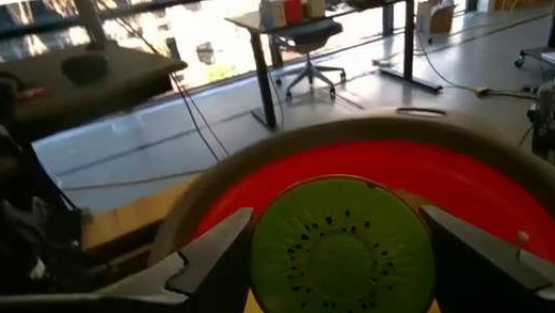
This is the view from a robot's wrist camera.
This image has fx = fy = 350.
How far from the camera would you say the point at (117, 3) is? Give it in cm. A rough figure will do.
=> I'd say 300 cm.
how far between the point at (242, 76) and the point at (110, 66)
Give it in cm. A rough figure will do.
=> About 287 cm, straight-line.
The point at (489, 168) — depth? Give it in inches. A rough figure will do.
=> 7 in.
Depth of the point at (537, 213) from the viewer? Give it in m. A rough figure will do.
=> It's roughly 0.16 m from the lens.
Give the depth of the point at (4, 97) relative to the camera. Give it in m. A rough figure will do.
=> Depth: 0.53 m.
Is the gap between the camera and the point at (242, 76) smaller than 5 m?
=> yes
